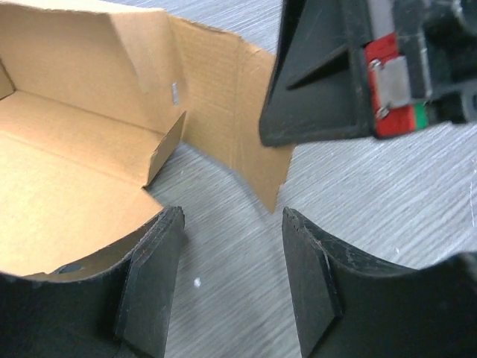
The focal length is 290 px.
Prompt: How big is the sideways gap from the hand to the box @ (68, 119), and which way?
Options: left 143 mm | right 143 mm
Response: left 143 mm

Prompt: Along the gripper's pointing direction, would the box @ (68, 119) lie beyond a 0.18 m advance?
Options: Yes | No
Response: No

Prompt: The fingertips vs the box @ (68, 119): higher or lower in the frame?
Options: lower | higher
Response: lower

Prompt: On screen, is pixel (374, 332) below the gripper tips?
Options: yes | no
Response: yes

